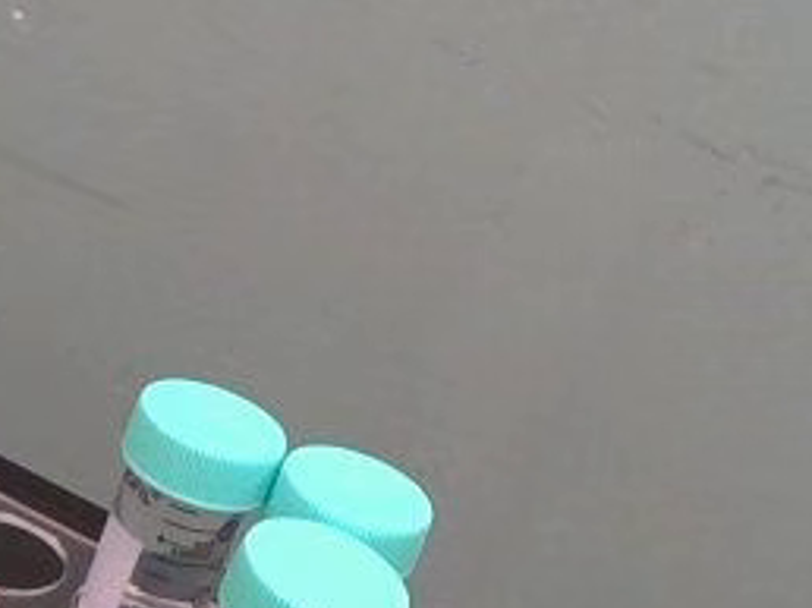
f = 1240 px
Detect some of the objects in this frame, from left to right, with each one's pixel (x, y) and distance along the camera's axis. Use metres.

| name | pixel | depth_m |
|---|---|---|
| teal plastic cap | [206, 445] | 0.253 |
| teal plastic cap | [369, 499] | 0.257 |

